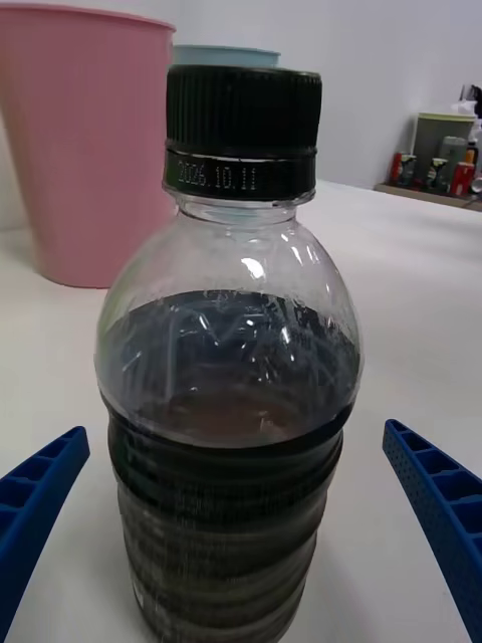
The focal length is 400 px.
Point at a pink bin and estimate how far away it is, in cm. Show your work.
Pixel: (85, 141)
Endpoints: (84, 287), (87, 9)
Span in pixels = √((87 − 84)² + (287 − 9)²) = 278 px
True span ≈ 22.8 cm
Depth = focal length × true span / span in pixels = 400 × 22.8 / 278 = 32.8 cm
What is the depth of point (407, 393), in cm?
27.5
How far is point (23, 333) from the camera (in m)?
0.326
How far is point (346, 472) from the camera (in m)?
0.216
